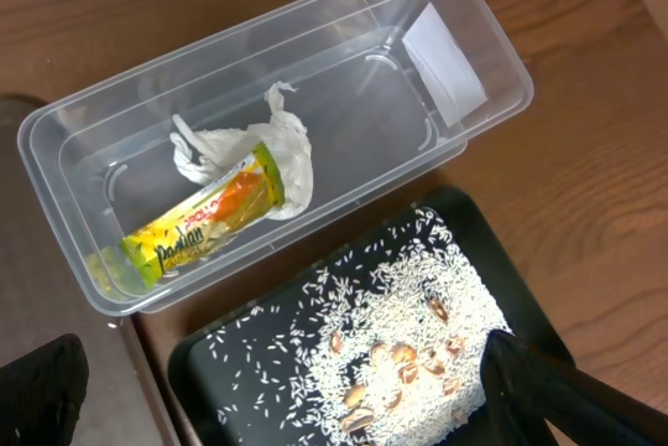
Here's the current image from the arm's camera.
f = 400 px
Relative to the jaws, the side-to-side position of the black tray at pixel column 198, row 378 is 6 cm to the left.
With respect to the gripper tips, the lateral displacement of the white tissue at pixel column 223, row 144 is 4 cm to the left.
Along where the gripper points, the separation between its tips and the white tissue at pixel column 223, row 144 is 24 cm.
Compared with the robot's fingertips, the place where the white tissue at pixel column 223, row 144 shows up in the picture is higher.
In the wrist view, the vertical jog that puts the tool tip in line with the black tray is 17 cm down.
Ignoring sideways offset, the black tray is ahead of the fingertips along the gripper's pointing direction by 16 cm.
